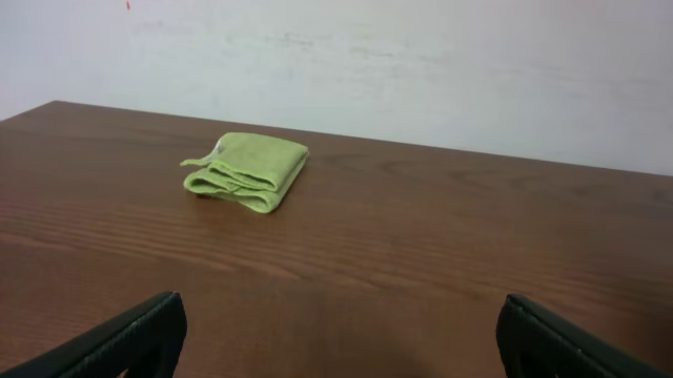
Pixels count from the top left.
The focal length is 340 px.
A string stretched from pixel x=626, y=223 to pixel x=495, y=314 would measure 30 centimeters.
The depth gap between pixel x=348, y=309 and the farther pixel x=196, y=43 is 30 centimeters.
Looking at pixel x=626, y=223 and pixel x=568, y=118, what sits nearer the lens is pixel x=626, y=223.
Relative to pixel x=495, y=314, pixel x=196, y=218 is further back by 7 centimeters.
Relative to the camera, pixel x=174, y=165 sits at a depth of 48 centimeters.
